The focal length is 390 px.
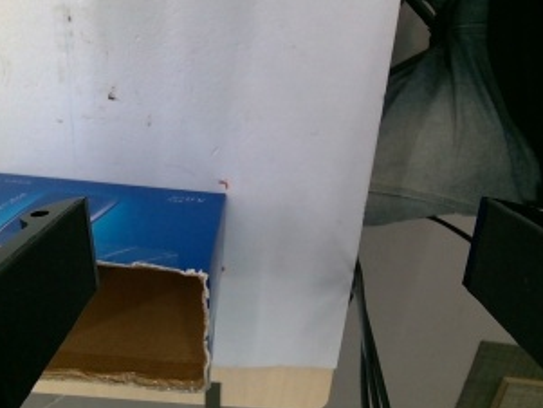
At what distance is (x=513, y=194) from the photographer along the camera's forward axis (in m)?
0.473

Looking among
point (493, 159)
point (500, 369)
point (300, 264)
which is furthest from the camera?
point (500, 369)

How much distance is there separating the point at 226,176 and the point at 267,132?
0.192 feet

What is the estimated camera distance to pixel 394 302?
115.0 cm

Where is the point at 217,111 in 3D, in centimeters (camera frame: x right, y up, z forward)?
(-5.1, 8.8, 36.5)

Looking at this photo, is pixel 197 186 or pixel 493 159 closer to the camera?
pixel 197 186

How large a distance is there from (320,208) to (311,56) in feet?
0.477

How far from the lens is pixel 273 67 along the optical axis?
356 millimetres

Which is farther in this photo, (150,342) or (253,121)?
(253,121)

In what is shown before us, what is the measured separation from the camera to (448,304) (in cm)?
116.3

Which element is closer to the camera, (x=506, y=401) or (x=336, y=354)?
(x=336, y=354)

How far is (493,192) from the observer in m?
0.470

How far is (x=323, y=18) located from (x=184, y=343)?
30.0 cm

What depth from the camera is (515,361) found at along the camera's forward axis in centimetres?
124.7

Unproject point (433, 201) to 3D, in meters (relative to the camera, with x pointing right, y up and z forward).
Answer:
(0.193, 0.003, 0.482)

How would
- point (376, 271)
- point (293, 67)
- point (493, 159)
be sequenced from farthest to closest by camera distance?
point (376, 271) > point (493, 159) > point (293, 67)

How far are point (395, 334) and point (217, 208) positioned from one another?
101.6 cm

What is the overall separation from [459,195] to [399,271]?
2.254ft

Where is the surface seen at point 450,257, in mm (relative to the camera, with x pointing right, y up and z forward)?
(490, -147, 1111)

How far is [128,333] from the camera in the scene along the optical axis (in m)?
0.316

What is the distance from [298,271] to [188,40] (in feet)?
0.832

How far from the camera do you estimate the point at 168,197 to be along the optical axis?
359 mm

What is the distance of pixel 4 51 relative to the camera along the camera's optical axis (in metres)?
0.338
